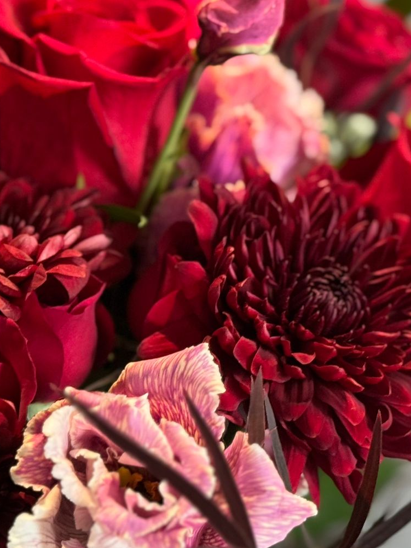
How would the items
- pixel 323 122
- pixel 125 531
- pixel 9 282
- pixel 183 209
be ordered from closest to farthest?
pixel 125 531, pixel 9 282, pixel 183 209, pixel 323 122

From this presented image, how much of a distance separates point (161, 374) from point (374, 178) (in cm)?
16

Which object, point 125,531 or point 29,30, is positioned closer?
point 125,531

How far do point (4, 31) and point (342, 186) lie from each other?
5.0 inches

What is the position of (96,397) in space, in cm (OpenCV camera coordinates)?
(-3, 3, 23)

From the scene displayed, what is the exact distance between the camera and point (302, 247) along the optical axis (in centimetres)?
29

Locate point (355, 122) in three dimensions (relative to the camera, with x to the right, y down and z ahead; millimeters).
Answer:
(71, -72, 434)

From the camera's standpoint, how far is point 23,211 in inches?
11.6

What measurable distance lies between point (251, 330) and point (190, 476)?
0.22 feet

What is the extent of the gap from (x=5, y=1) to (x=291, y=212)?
0.42ft

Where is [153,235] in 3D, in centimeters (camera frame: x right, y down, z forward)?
(-2, -1, 33)

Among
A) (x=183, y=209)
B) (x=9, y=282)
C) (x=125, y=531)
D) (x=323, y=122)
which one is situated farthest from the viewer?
(x=323, y=122)

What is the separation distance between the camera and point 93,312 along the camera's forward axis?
0.91 ft

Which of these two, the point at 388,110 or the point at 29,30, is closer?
the point at 29,30

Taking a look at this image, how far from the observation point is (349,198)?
0.31m

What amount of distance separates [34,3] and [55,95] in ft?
0.16

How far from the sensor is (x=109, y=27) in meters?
0.31

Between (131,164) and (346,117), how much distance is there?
6.0 inches

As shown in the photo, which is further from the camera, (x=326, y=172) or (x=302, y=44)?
(x=302, y=44)

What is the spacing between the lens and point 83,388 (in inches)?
11.9

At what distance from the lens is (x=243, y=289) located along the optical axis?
27cm

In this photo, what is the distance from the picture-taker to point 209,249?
0.28 metres

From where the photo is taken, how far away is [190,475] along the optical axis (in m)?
0.21
